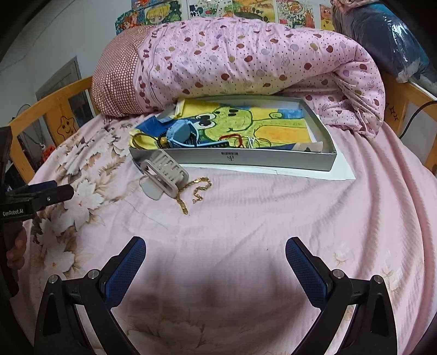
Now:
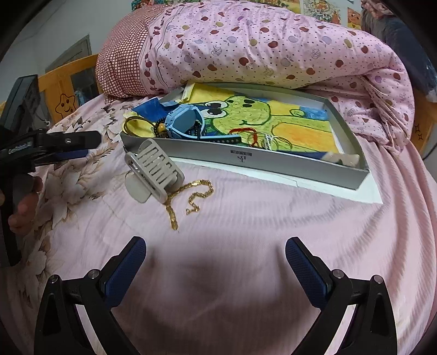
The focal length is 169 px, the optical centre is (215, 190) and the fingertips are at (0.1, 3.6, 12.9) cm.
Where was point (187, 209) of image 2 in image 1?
[193, 199]
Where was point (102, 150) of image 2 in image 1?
[112, 163]
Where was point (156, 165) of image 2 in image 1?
[166, 168]
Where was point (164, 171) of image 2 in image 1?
[173, 172]
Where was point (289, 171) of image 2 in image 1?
[269, 163]
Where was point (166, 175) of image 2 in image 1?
[175, 175]
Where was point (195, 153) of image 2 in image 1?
[194, 158]
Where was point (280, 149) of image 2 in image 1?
[261, 147]
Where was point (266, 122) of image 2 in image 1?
[249, 127]
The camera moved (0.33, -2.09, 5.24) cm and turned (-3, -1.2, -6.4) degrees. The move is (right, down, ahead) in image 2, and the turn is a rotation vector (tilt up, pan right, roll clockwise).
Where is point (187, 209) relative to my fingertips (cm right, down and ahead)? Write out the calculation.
Same point in image 1: (193, 199)
Lens distortion: small
With the camera's turn undone = (193, 199) rotated by (3, 1.2, 6.4) degrees = (196, 188)
Disparity in y = 188 - 209 = -21 px
Pixels from centre = 188 - 190 = -2 px
Depth = (focal length * move down - pixels from centre * move ahead) / disparity = (169 * (-2.09) - (-2) * 5.24) / (-21) = (-353.21 - (-10.48)) / (-21) = -342.73 / (-21) = 16.3 cm
Right of the camera = (x - centre x) * depth / focal length = (187 - 215) * 16.3 / 169 = -2.7 cm
Down from the camera = (y - centre y) * depth / focal length = (209 - 190) * 16.3 / 169 = 1.8 cm
From the fingertips = (right, down, depth) - fingertips = (-2.7, 1.8, 16.3) - (0.1, 3.6, 12.9) = (-2.8, -1.8, 3.4) cm
If I closed now, would that point be between the fingertips? no
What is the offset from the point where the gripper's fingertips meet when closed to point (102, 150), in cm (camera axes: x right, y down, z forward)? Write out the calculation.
Same point in image 1: (112, 163)
Lens distortion: too large to triangulate
Estimated depth ~ 24.1 cm
Right of the camera ~ -20.0 cm
Down from the camera ~ -7.1 cm
From the fingertips = (right, down, depth) - fingertips = (-20.0, -7.1, 24.1) - (0.1, 3.6, 12.9) = (-20.1, -10.7, 11.2) cm
If I closed now, would that point be between the fingertips? no
